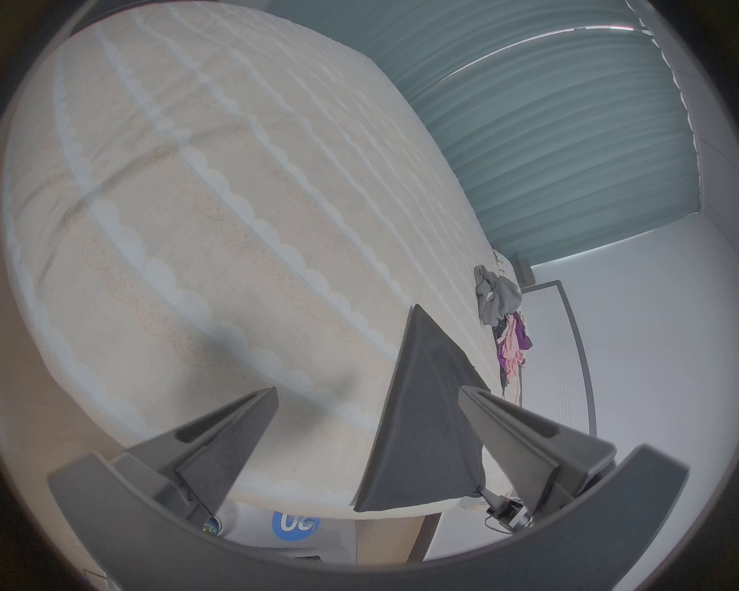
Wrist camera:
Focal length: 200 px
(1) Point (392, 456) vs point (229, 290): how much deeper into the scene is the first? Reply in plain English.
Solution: Close to 48 mm.
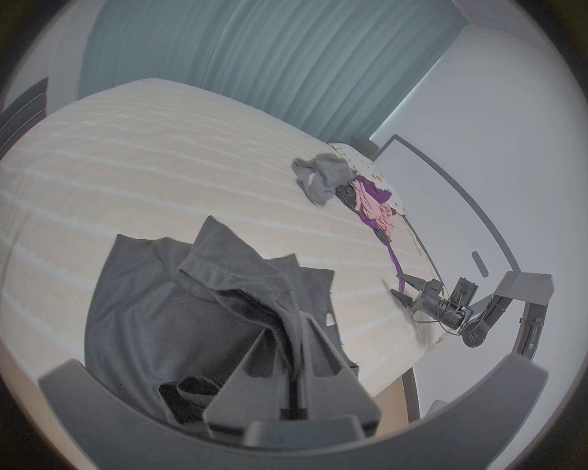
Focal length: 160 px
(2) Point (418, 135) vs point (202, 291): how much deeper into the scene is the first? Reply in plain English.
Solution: Close to 793 mm.
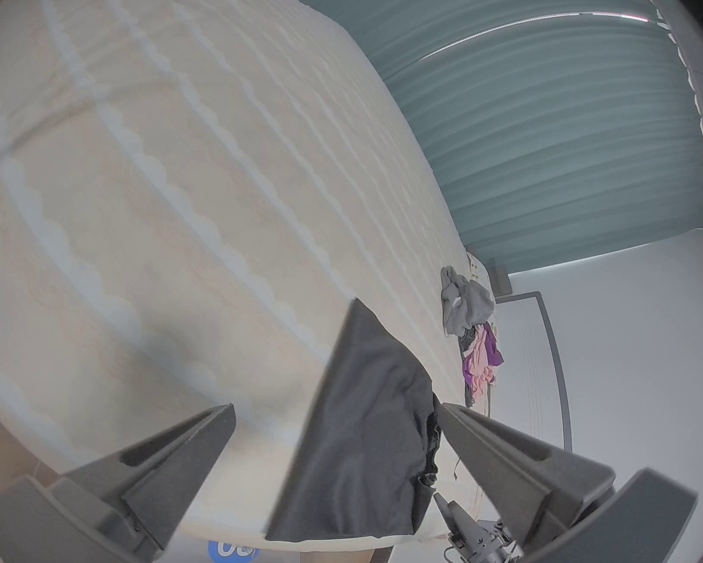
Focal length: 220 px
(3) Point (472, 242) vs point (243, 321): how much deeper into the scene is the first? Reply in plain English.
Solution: Close to 1536 mm.
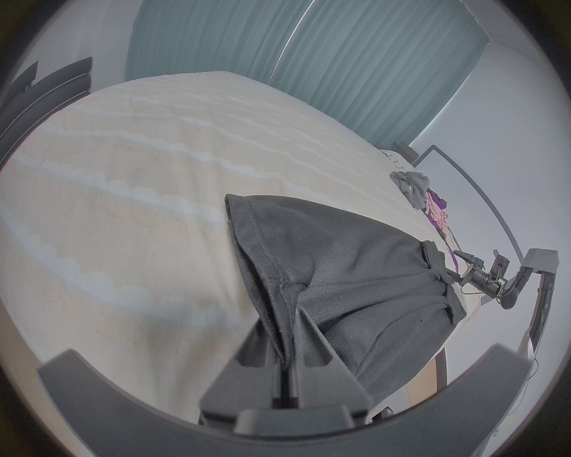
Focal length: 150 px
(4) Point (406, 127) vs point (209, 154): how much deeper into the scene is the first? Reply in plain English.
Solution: Close to 1108 mm.
